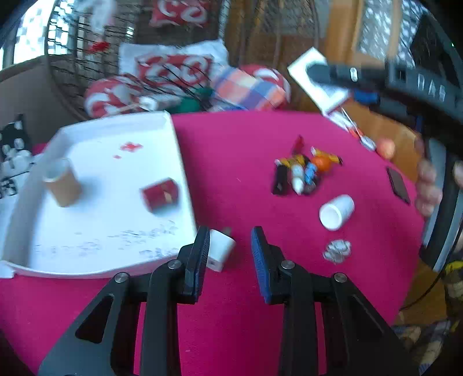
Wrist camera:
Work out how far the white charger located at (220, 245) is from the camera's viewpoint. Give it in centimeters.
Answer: Approximately 16.0 cm.
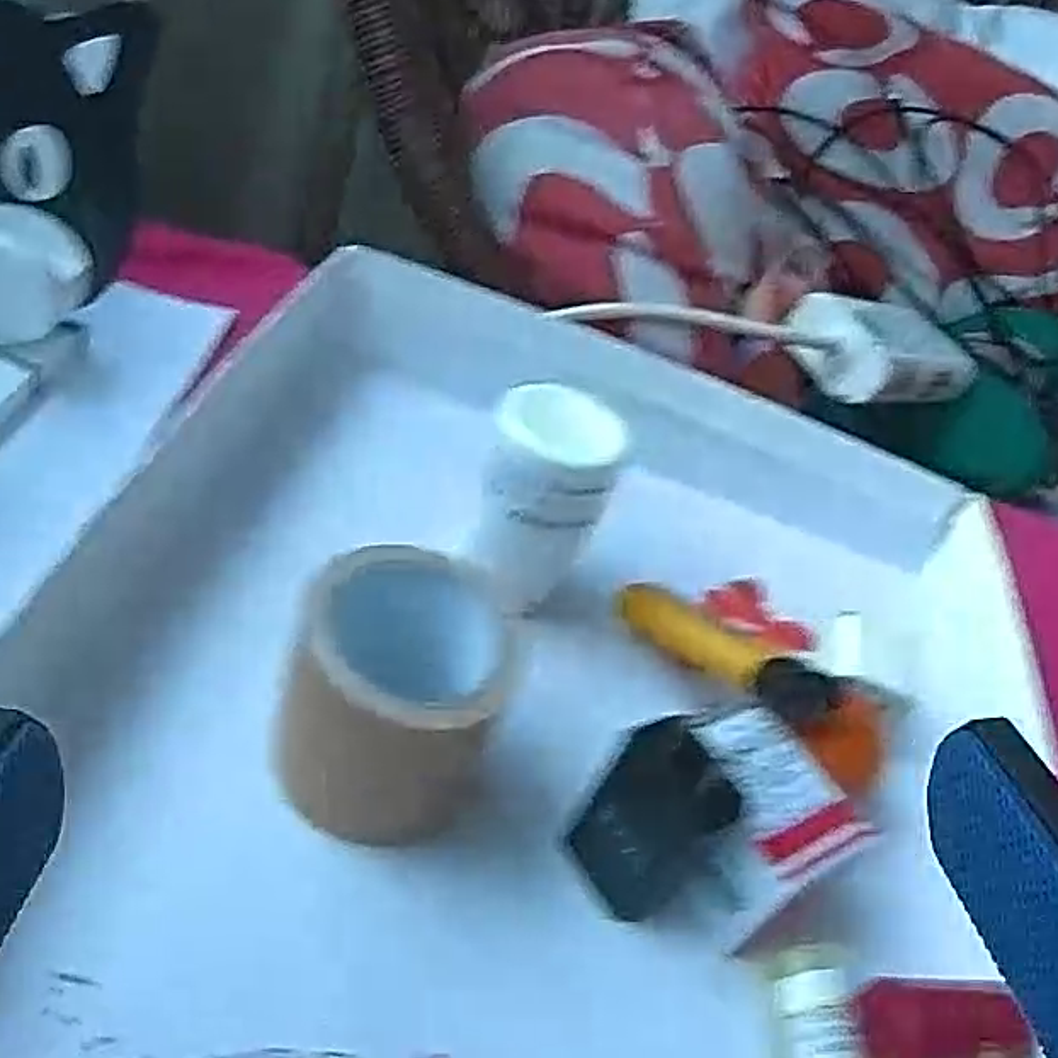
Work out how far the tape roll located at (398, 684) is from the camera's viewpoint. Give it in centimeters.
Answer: Approximately 21.9 cm.
